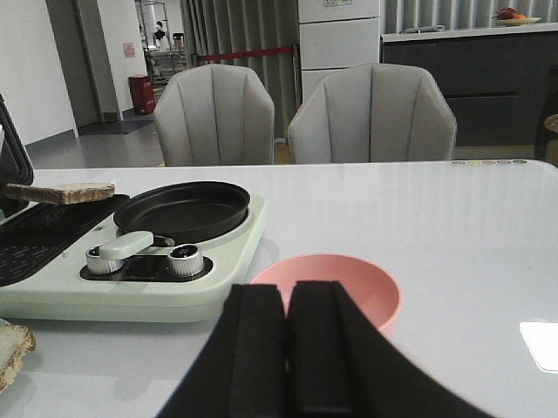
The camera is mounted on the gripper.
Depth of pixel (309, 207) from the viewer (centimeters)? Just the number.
69.5
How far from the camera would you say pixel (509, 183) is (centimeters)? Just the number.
72.9
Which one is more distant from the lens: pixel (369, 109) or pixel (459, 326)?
pixel (369, 109)
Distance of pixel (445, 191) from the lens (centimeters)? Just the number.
71.7
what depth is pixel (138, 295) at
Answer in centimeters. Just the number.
38.8
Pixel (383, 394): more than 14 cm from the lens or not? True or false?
false
